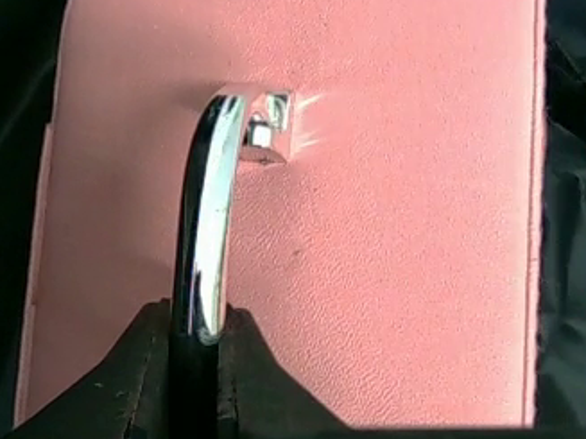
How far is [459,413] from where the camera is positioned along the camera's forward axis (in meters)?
0.15

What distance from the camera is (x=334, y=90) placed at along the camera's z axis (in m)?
0.15

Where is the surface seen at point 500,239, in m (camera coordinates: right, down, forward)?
(0.042, 0.004, 0.147)

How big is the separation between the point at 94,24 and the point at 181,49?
0.079ft

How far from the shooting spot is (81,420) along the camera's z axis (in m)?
0.08

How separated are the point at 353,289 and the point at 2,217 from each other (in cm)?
17.2

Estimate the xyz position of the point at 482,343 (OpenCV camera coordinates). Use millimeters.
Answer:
(39, 25, 148)

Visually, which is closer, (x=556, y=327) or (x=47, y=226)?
(x=47, y=226)

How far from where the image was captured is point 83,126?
0.16 meters

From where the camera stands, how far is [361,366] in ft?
0.49

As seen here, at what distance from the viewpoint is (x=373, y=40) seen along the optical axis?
5.98 inches

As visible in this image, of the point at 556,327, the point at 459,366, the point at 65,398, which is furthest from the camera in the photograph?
the point at 556,327

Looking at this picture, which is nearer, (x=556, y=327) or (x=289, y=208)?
(x=289, y=208)

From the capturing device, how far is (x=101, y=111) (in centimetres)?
16.2

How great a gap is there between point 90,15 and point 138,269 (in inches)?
2.45

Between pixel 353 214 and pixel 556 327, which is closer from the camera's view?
pixel 353 214

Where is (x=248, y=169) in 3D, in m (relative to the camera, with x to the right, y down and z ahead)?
(-0.010, -0.011, 0.154)

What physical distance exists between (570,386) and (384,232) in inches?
8.66

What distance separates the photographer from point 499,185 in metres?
0.15

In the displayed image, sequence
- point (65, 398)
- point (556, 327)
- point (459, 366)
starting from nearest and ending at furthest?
point (65, 398), point (459, 366), point (556, 327)

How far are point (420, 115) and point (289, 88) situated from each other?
0.03m

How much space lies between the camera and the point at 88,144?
0.16 meters

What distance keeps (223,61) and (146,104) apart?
0.067 ft
